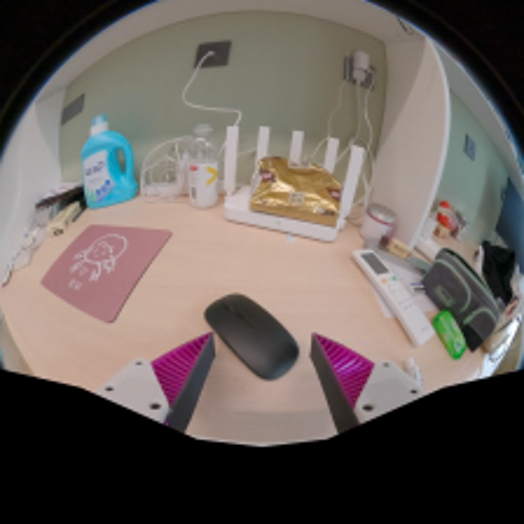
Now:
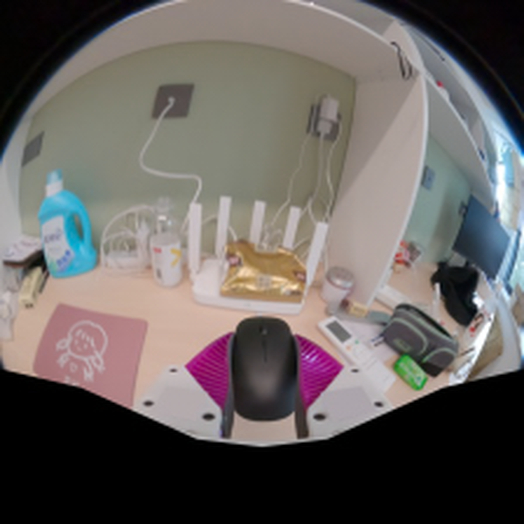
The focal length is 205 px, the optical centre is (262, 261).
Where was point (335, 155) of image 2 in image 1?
[374, 102]
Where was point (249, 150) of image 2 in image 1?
[288, 91]
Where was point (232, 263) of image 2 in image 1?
[265, 178]
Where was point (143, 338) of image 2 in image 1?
[163, 244]
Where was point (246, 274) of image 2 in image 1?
[279, 189]
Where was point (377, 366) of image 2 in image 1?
[415, 309]
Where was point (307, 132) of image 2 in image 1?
[343, 78]
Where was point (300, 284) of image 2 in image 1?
[334, 203]
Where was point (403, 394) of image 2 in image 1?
[440, 359]
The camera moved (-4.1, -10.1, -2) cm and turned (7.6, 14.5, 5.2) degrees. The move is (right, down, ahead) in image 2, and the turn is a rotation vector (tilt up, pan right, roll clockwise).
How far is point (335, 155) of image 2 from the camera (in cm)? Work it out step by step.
Same point in image 1: (374, 102)
Lens distortion: too large to triangulate
Depth by eye ≈ 47.3 cm
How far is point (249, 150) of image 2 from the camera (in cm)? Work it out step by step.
Same point in image 1: (288, 91)
Lens distortion: too large to triangulate
Depth by eye ≈ 43.0 cm
